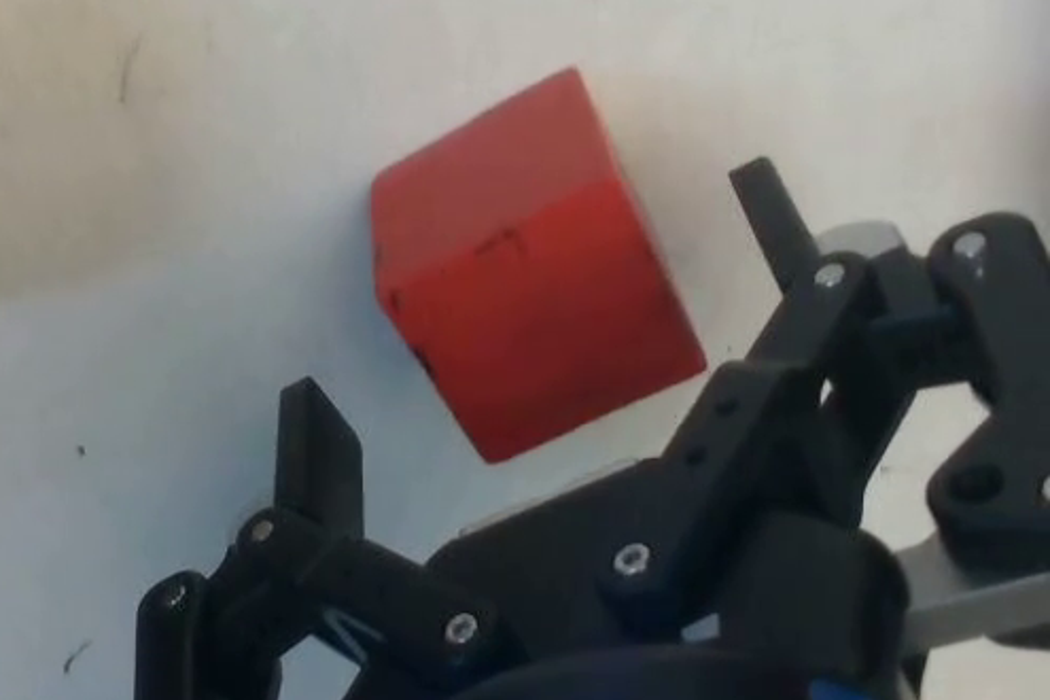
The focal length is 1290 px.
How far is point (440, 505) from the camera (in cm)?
33.5
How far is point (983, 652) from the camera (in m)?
0.37
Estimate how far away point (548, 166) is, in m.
0.24
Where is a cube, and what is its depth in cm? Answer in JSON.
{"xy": [518, 247], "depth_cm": 23.1}
